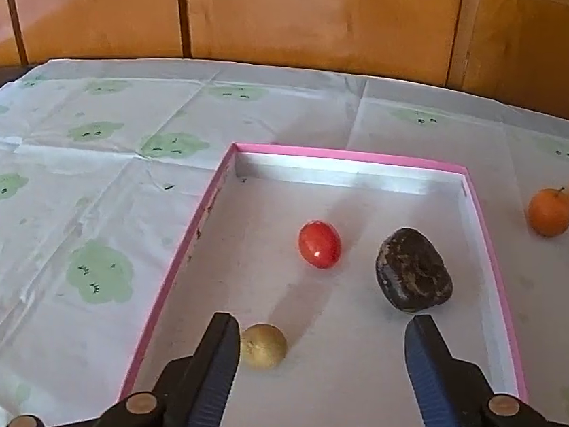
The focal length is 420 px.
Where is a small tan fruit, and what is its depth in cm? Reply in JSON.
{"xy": [264, 346], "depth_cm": 20.1}
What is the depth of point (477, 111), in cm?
46.3
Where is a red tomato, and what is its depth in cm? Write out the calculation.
Position in the image: (319, 244)
Edge pixels: (319, 220), (319, 268)
Span in the image = 268 - 220 = 48 px
Real span ≈ 3.0 cm
Distance from the camera = focal length * real span / span in the image = 420 * 3.0 / 48 = 26.2 cm
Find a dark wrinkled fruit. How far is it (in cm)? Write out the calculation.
Position in the image: (414, 270)
Edge pixels: (391, 234), (429, 309)
Span in the image = sqrt((429 - 391)^2 + (309 - 234)^2) = 84 px
Real span ≈ 4.8 cm
Distance from the camera = focal length * real span / span in the image = 420 * 4.8 / 84 = 24.0 cm
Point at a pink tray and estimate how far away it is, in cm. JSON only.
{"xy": [482, 244], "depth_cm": 26.0}
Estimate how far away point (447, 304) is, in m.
0.248
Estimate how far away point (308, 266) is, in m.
0.266
